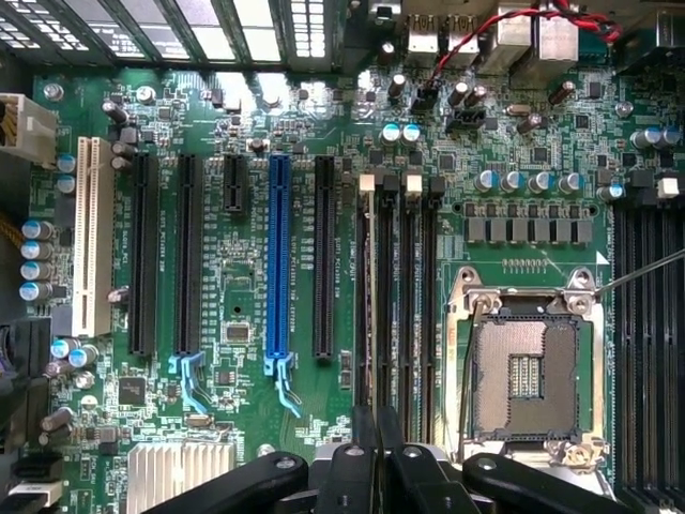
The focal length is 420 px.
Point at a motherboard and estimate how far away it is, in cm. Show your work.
Position in the image: (255, 236)
Opposite edges: (24, 296), (610, 267)
Size in the image = √((610 - 24)² + (296 - 267)²) = 587 px
Physical size ≈ 27.1 cm
Depth = focal length × physical size / size in the image = 420 × 27.1 / 587 = 19.4 cm
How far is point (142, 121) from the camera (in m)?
0.197
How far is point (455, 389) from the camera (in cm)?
19.8
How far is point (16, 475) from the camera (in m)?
0.184
